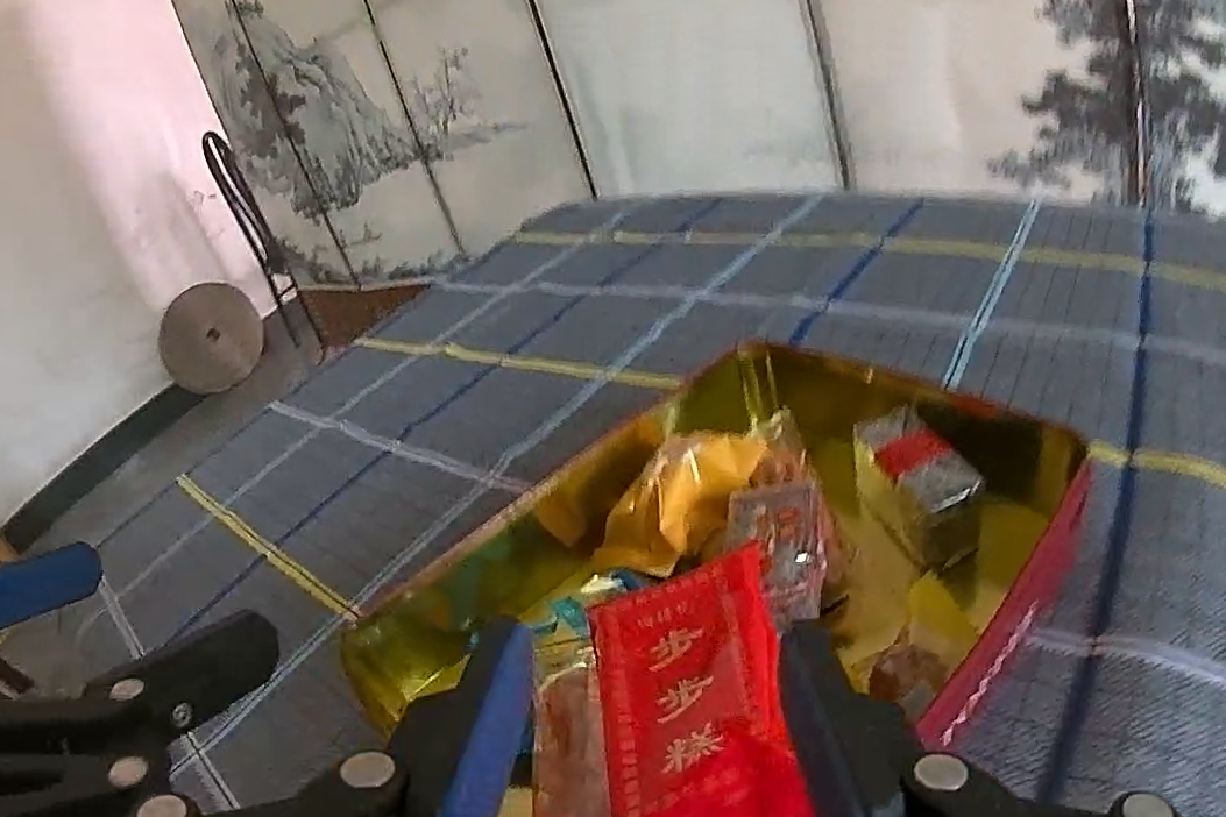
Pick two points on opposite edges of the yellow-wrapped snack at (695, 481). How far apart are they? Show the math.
Real size ≈ 7.0 cm
Opposite edges: (631, 568), (731, 434)
Size in pixels = √((731 - 631)² + (568 - 434)²) = 167 px
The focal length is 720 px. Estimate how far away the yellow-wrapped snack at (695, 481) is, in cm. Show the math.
Depth = focal length × real size / size in pixels = 720 × 7.0 / 167 = 30.2 cm
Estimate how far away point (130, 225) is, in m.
2.327
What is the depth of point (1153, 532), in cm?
25.2
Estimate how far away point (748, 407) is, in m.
0.355
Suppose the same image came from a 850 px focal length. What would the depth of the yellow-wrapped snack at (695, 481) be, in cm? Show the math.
Depth = focal length × real size / size in pixels = 850 × 7.0 / 167 = 35.6 cm
